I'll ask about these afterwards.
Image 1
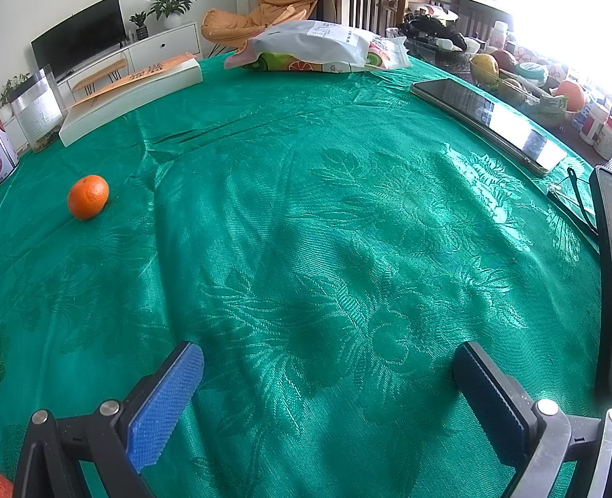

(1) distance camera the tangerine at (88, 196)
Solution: 160 millimetres
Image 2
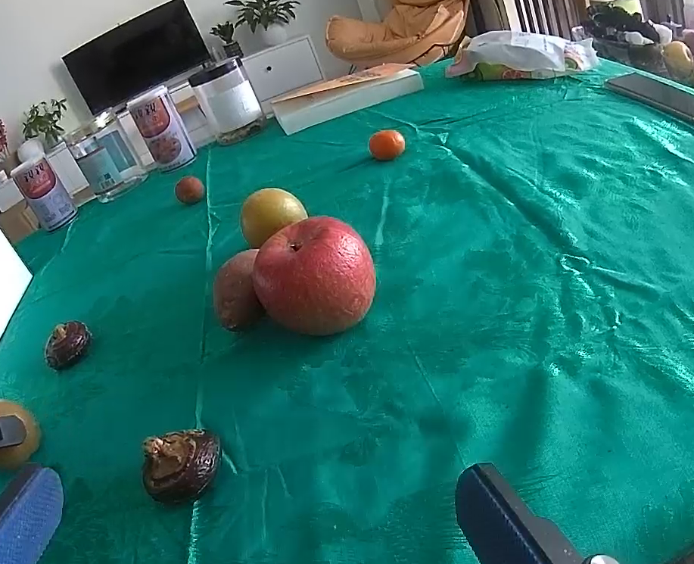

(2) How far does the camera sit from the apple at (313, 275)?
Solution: 239 millimetres
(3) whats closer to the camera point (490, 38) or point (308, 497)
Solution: Point (308, 497)
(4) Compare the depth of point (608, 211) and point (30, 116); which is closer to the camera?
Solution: Point (608, 211)
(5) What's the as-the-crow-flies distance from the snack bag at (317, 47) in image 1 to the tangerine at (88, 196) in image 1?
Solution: 271 millimetres
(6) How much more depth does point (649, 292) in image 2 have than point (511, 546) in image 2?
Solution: 142 millimetres
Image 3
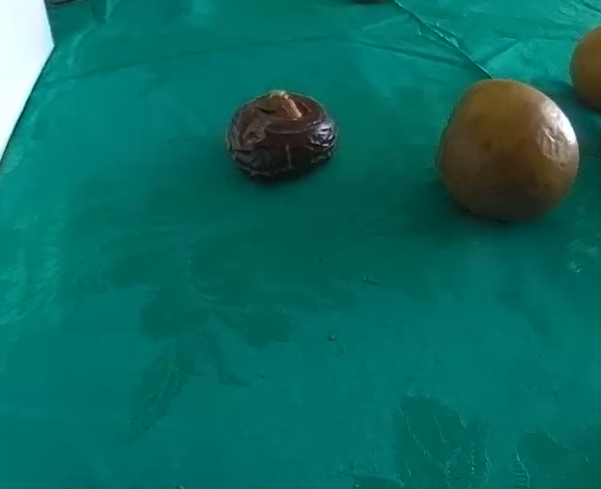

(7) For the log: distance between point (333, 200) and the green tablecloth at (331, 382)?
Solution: 75 millimetres
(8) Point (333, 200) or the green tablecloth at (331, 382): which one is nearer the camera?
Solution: The green tablecloth at (331, 382)
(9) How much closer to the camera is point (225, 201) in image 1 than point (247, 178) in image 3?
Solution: 30 millimetres
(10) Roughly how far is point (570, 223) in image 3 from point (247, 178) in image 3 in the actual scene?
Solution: 122 millimetres
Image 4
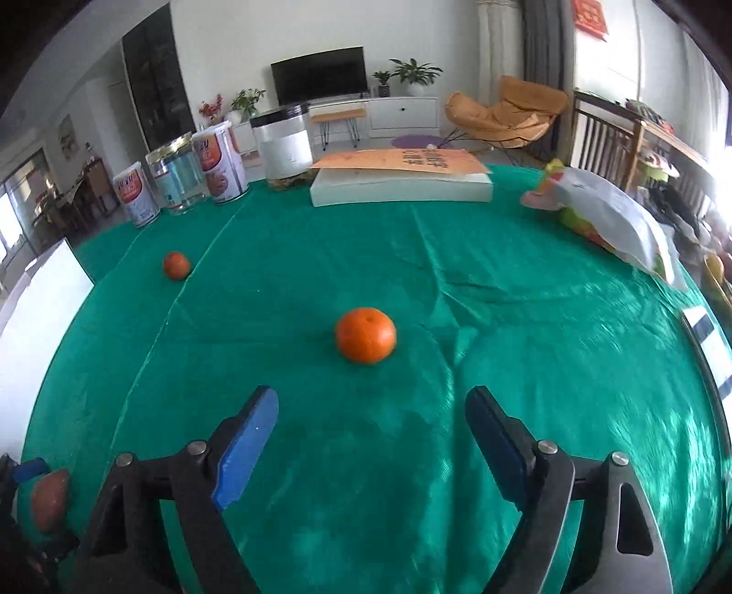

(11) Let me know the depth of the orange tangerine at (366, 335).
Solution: 153 millimetres
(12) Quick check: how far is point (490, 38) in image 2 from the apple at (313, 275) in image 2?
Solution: 528 millimetres
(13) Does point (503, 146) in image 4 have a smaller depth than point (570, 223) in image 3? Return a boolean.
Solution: False
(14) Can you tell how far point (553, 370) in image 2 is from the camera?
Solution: 205 millimetres
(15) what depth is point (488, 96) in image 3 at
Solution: 156 millimetres
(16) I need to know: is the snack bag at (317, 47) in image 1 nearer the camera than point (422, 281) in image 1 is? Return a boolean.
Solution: False
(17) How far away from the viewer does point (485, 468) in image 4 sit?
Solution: 117 millimetres
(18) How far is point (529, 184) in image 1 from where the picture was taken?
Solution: 169 millimetres
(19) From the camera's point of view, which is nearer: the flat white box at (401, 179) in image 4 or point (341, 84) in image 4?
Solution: The flat white box at (401, 179) in image 4
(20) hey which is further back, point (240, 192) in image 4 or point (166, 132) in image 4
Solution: Point (166, 132) in image 4
